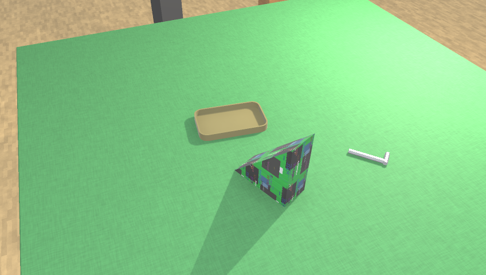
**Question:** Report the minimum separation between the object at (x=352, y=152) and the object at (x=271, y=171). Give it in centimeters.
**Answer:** 13

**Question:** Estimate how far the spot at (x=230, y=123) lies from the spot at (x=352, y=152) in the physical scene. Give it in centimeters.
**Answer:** 24

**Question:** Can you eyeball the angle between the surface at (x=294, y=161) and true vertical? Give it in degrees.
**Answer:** 0

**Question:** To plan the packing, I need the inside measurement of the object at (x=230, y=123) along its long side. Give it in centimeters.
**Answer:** 13

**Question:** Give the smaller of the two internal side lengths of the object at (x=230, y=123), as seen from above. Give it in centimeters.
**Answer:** 8

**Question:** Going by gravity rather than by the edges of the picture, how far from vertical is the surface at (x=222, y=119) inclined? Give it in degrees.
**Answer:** 90

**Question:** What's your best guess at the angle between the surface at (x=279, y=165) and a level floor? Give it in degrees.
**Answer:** 90

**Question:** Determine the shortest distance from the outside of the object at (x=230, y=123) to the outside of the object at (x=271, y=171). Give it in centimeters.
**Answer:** 6

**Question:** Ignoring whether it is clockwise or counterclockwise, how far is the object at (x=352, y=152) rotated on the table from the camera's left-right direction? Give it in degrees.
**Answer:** 24

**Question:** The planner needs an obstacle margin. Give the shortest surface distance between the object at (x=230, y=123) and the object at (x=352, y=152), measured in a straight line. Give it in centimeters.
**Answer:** 16

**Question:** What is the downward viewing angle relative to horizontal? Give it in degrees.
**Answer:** 42

